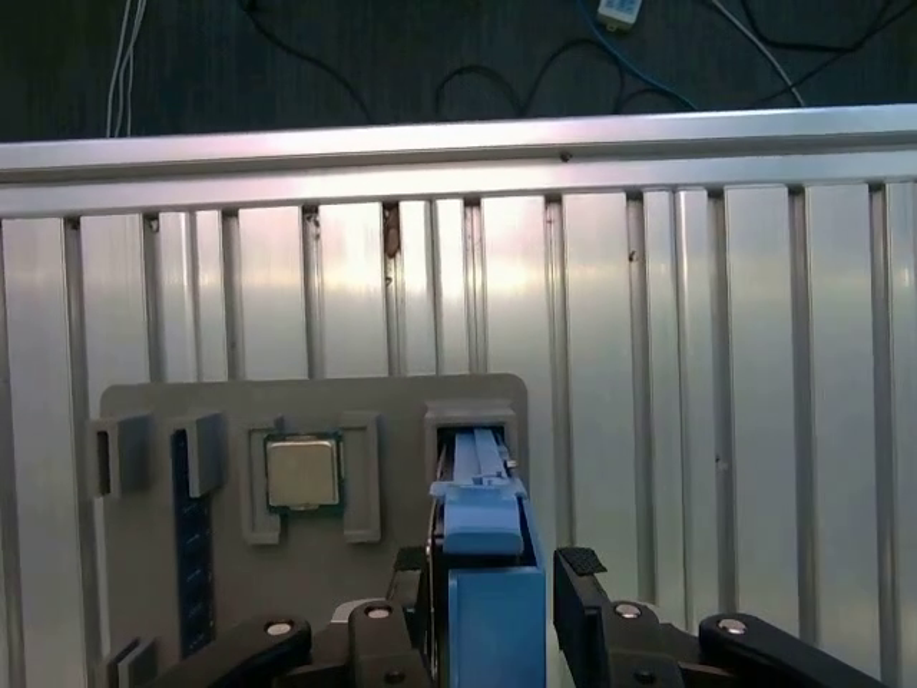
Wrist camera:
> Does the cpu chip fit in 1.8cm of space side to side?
No.
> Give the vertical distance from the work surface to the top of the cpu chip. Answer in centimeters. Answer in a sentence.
Its top is 2.1cm up.
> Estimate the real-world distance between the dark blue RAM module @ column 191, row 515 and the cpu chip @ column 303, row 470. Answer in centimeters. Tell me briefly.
Approximately 5.5cm.
